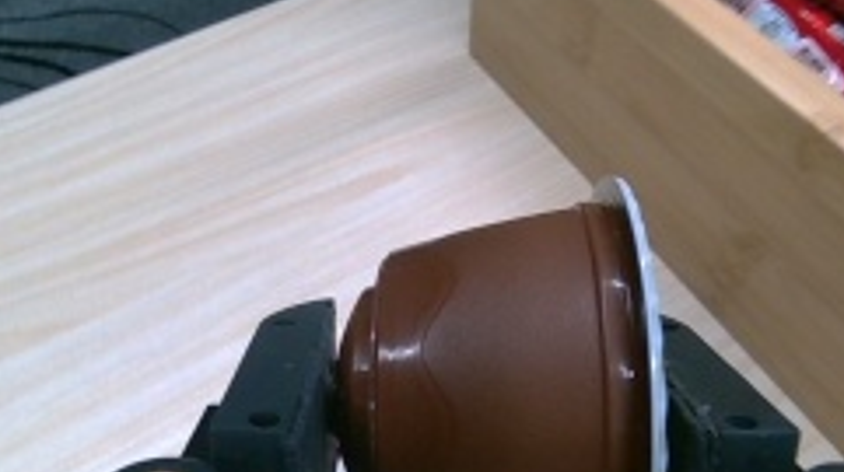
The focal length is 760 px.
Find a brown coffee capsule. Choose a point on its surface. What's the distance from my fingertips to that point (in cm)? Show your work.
Where the fingertips would meet: at (467, 379), depth ≈ 11.4 cm
Brown coffee capsule: at (502, 410), depth ≈ 8.0 cm
Forward = object depth - fingertip depth = 8.0 - 11.4 = -3.4 cm
Right of the fingertips ≈ 0.1 cm
Down from the fingertips ≈ 0.1 cm
Straight-line distance = √(forward² + right² + down²) = √((-3.4)² + 0.1² + 0.1²) = 3.4 cm
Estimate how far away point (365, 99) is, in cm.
28.5
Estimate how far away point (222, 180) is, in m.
0.266
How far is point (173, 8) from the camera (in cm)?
138.6
